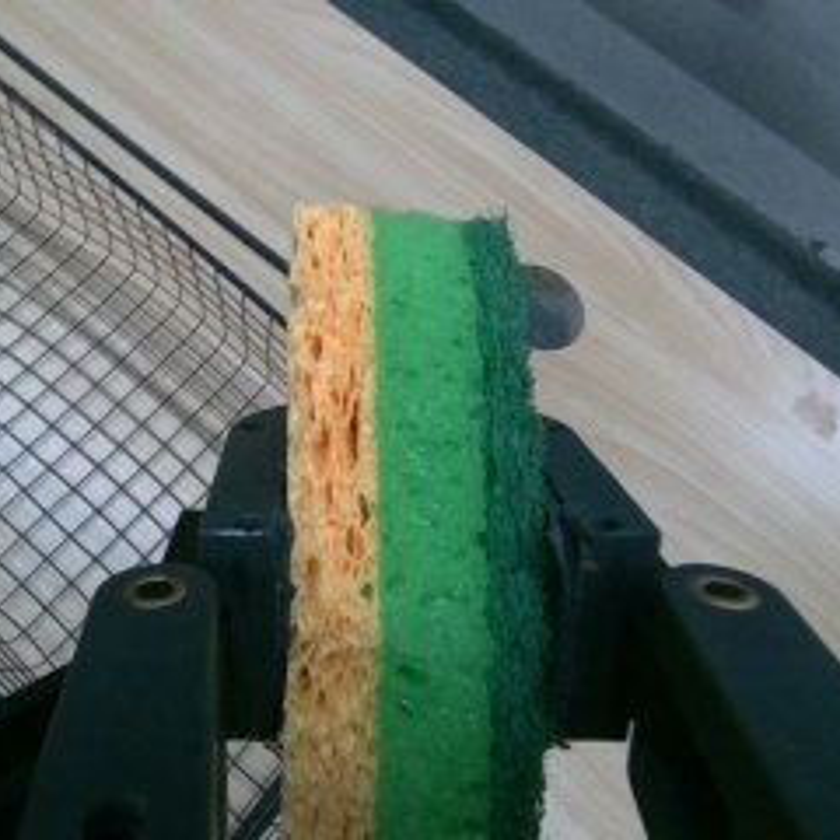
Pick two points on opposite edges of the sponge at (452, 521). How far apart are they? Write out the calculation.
True size ≈ 2.5 cm
Opposite edges: (295, 521), (540, 521)
Apparent size = 540 - 295 = 245 px
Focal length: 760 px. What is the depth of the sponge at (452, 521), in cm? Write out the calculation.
Depth = focal length * true size / apparent size = 760 * 2.5 / 245 = 7.8 cm
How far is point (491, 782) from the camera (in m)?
0.071
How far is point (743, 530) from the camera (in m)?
0.353
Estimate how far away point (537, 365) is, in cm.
36.7
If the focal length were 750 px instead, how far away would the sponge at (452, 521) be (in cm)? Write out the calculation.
Depth = focal length * true size / apparent size = 750 * 2.5 / 245 = 7.7 cm
